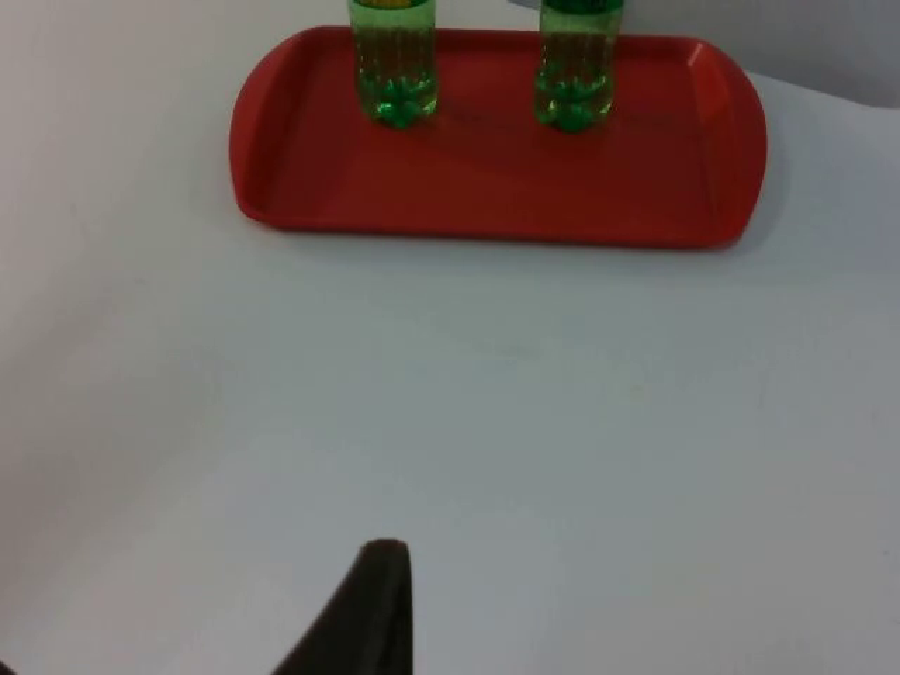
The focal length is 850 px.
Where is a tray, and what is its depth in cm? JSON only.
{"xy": [491, 183], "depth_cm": 62.2}
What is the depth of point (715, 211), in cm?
59.3
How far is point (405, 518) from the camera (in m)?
0.448
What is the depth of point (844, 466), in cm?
46.3
